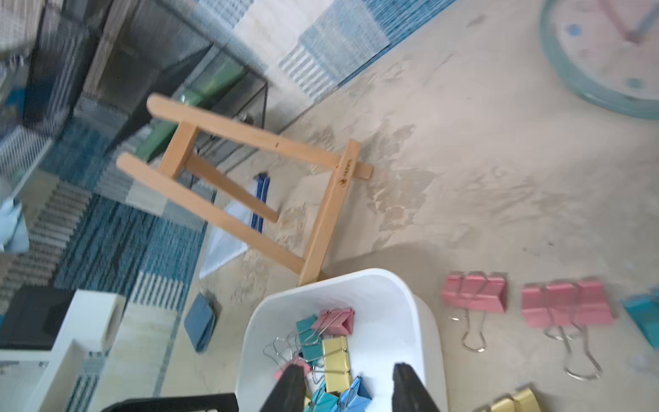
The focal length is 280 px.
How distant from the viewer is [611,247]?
196 millimetres

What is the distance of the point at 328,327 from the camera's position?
33.1cm

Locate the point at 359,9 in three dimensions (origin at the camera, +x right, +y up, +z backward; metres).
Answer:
(0.053, 0.305, -0.490)

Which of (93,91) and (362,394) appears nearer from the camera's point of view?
(362,394)

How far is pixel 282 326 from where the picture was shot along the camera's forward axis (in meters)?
0.39

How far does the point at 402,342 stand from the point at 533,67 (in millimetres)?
303

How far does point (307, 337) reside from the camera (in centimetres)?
35.1

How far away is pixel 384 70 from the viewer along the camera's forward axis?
48.5 centimetres

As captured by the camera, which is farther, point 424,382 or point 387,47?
point 387,47

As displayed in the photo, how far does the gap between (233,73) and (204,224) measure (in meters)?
0.46

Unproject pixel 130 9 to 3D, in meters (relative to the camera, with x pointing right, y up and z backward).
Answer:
(-0.342, 0.315, -0.531)

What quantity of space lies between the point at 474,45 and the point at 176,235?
0.80 metres

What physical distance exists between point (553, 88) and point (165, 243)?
85.5cm

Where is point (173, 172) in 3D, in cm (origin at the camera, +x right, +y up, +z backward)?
(-17.3, 3.4, -33.3)

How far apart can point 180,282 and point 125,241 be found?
15.7cm

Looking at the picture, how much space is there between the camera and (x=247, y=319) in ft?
1.63

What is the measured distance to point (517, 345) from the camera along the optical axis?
214 millimetres

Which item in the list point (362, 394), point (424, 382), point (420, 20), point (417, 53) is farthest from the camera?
point (420, 20)

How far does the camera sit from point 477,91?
334 millimetres

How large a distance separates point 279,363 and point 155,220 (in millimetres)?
587

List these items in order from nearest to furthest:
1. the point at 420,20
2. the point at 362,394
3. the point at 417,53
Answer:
1. the point at 362,394
2. the point at 417,53
3. the point at 420,20

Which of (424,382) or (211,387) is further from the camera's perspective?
(211,387)

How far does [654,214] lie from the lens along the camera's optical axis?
18.6 cm
